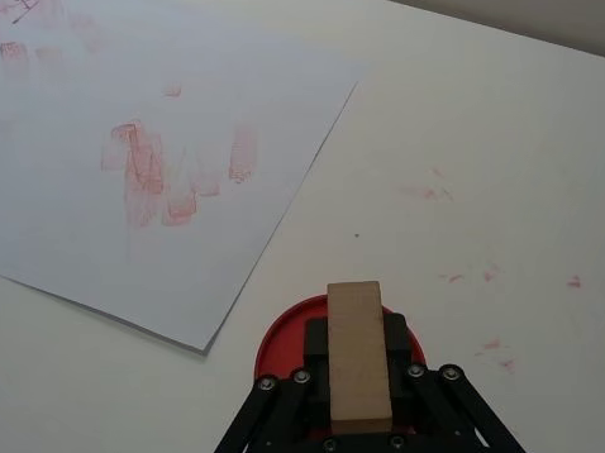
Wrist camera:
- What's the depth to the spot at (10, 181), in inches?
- around 9.5 in
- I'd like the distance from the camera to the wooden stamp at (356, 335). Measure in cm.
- around 15.3 cm
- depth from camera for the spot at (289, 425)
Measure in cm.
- around 12.9 cm
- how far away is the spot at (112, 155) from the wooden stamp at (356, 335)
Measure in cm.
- around 16.4 cm
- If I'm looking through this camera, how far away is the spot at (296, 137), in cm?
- around 26.7 cm
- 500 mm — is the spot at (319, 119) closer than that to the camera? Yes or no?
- yes
